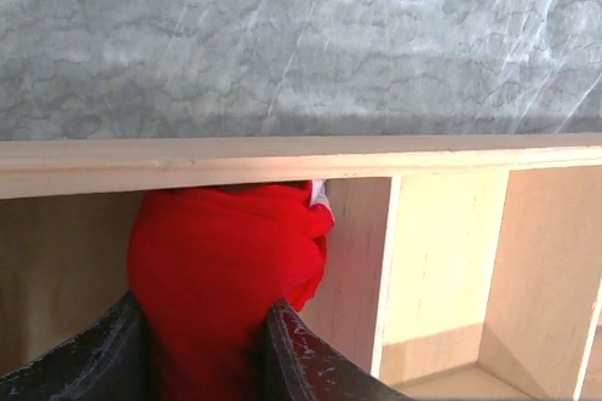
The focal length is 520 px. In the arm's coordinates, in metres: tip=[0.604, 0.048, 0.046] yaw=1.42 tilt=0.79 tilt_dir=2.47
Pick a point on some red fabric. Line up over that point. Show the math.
Red fabric: at (227, 246)
Spot straight below the gripper: (177, 271)
Offset right in the image ≈ -0.006 m, ignoring height (the point only appears right of the landing spot because of the viewpoint)
Offset up in the image ≈ 0.021 m
Image right, in the arm's axes = (cos(yaw), sin(yaw)) = (cos(1.42), sin(1.42)) = (0.150, 0.989)
Image up, in the arm's axes = (-sin(yaw), cos(yaw)) = (-0.989, 0.150)
Move = offset right × image right + offset up × image up = -0.006 × (0.150, 0.989) + 0.021 × (-0.989, 0.150) = (-0.022, -0.003) m
New position = tip + move = (0.604, 0.048) + (-0.022, -0.003) = (0.582, 0.045) m
Length of the move = √((-0.022)² + (-0.003)²) = 0.022 m
Lined up already (within 0.02 m)? 0.022 ≥ 0.02, so no
